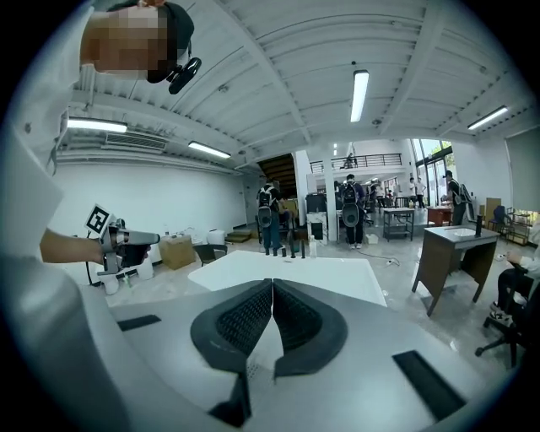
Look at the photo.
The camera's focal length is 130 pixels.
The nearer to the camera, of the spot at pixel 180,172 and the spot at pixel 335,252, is the spot at pixel 335,252.
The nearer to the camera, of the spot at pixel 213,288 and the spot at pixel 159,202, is the spot at pixel 213,288.
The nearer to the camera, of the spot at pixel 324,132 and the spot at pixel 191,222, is the spot at pixel 324,132.
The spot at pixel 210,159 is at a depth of 3.50 m.
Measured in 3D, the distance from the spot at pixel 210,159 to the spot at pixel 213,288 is 3.79 m.
